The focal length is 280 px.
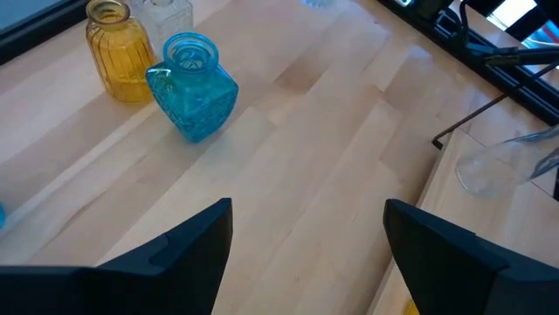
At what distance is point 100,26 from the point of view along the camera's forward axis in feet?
0.853

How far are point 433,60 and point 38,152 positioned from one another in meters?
0.614

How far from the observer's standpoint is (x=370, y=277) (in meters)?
0.339

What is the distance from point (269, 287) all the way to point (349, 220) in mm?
130

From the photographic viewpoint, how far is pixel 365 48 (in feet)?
1.602

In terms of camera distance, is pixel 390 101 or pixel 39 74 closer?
pixel 39 74

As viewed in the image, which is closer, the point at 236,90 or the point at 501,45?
the point at 236,90

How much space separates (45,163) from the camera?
29.8 cm

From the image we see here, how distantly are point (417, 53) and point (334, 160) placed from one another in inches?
11.68

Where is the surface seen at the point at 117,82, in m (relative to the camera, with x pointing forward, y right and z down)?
(0.310, -0.182, -0.086)

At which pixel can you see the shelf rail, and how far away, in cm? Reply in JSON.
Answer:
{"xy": [472, 114], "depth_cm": 38.3}

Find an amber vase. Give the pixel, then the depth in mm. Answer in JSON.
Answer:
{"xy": [118, 52], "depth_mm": 280}

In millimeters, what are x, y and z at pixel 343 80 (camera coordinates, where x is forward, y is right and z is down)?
(447, 98, -126)

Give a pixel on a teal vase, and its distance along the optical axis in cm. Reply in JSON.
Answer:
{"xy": [194, 87], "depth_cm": 26.1}

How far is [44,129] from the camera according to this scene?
31.0cm

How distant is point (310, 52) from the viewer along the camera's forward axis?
45.2cm

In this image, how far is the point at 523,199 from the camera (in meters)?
0.389

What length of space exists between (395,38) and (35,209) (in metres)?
0.583

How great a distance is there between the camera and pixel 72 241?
0.278 m

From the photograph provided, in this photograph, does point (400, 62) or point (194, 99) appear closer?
point (194, 99)
